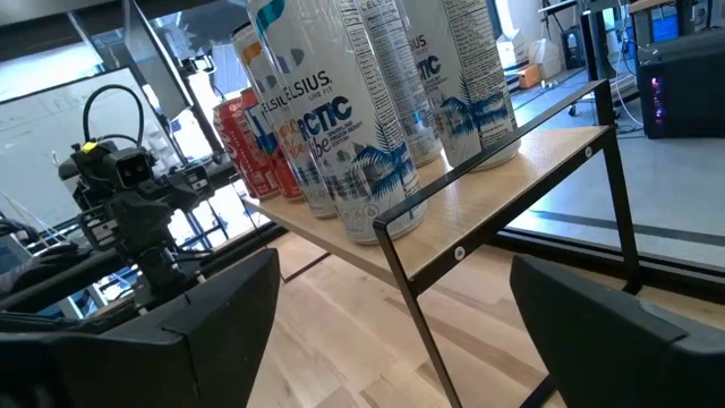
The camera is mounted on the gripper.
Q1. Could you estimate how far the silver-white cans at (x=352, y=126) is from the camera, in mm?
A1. 221 mm

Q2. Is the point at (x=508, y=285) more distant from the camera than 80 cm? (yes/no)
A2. no

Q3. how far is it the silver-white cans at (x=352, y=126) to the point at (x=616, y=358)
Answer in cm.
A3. 17.8 cm

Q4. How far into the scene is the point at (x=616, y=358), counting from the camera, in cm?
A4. 7.1 cm

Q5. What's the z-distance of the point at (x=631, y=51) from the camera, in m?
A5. 3.490 m

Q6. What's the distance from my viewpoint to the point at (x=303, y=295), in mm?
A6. 506 mm

